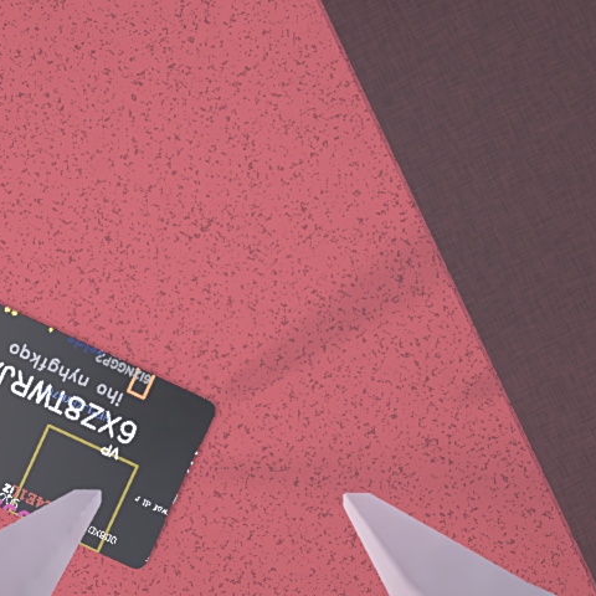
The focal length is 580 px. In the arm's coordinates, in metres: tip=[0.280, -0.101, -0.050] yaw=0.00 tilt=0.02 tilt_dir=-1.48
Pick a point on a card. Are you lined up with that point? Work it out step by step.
Card: at (45, 422)
Spot straight below the gripper: (222, 468)
Error right in the picture ≈ -0.052 m
Error up in the picture ≈ 0.013 m
Picture right, in the arm's axes = (cos(yaw), sin(yaw)) = (cos(0.00), sin(0.00)) = (1.000, 0.000)
Picture up, in the arm's axes = (-sin(yaw), cos(yaw)) = (0.000, 1.000)
Move = error right * picture right + error up * picture up = -0.052 * (1.000, 0.000) + 0.013 * (0.000, 1.000) = (-0.052, 0.013) m
Target = tip + move = (0.280, -0.101) + (-0.052, 0.013) = (0.228, -0.088) m
Length of the move = sqrt((-0.052)^2 + 0.013^2) = 0.054 m
Lined up (within 0.02 m)? 0.054 >= 0.02, so no
